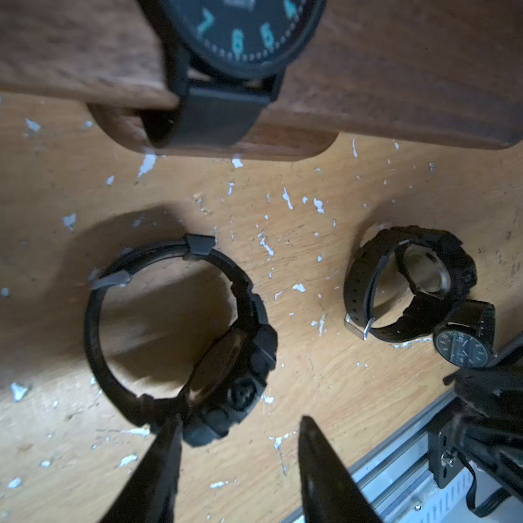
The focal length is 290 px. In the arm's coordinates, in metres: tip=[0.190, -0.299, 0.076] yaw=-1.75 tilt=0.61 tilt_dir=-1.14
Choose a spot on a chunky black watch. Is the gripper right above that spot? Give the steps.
Chunky black watch: pixel (181, 344)
Going straight down, the gripper lands at: (170, 353)
Offset right in the image: about 0.005 m
Offset up in the image: about 0.004 m
Image right, in the arm's axes = (cos(yaw), sin(yaw)) = (cos(-1.75), sin(-1.75)) = (-0.178, -0.984)
Image up, in the arm's axes = (-sin(yaw), cos(yaw)) = (0.984, -0.178)
Move = offset right * image right + offset up * image up = 0.005 * (-0.178, -0.984) + 0.004 * (0.984, -0.178) = (0.003, -0.006) m
Goal = tip + move = (0.190, -0.299) + (0.003, -0.006) = (0.193, -0.305) m
Distance to move = sqrt(0.003^2 + (-0.006)^2) = 0.007 m
Lined up (within 0.02 m)? 0.007 < 0.02, so yes
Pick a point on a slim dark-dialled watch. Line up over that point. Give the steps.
Slim dark-dialled watch: pixel (463, 346)
Going straight down, the gripper lands at: (170, 353)
Offset right in the image: about 0.246 m
Offset up in the image: about -0.035 m (as if seen from straight overhead; perspective puts the point's pixel above the landing spot)
Image right, in the arm's axes = (cos(yaw), sin(yaw)) = (cos(-1.75), sin(-1.75)) = (-0.178, -0.984)
Image up, in the arm's axes = (-sin(yaw), cos(yaw)) = (0.984, -0.178)
Move = offset right * image right + offset up * image up = 0.246 * (-0.178, -0.984) + (-0.035) * (0.984, -0.178) = (-0.078, -0.236) m
Goal = tip + move = (0.190, -0.299) + (-0.078, -0.236) = (0.112, -0.535) m
Distance to move = sqrt((-0.078)^2 + (-0.236)^2) = 0.249 m
Already lined up (within 0.02 m)? 0.249 >= 0.02, so no
